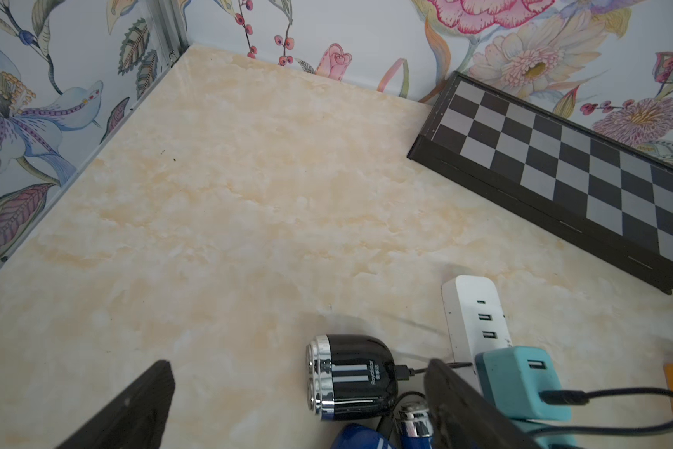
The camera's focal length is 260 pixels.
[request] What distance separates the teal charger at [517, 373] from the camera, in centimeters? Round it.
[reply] I'd say 18 centimeters.
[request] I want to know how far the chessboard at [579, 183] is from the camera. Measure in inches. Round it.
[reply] Close to 12 inches.
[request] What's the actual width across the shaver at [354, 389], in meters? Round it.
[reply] Close to 0.07 meters.
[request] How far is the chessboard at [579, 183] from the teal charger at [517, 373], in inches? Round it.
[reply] About 10 inches.
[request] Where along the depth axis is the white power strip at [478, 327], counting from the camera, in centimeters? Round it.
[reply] 23 centimeters or so.
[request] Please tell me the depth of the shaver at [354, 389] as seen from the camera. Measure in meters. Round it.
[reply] Approximately 0.19 meters.
